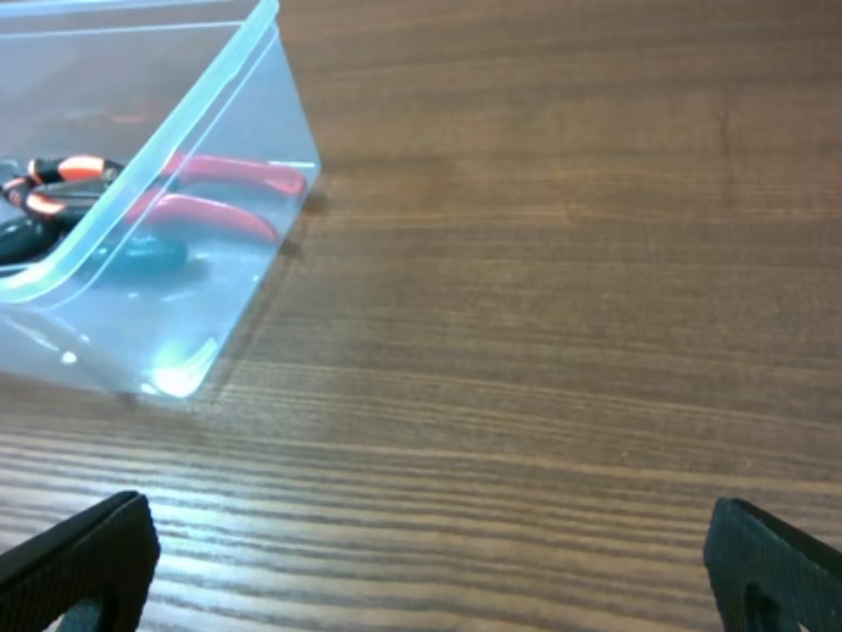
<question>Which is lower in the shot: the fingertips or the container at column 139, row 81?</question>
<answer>the fingertips</answer>
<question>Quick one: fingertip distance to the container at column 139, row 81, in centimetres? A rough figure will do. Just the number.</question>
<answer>34</answer>
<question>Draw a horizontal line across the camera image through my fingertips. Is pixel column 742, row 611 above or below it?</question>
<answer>below</answer>
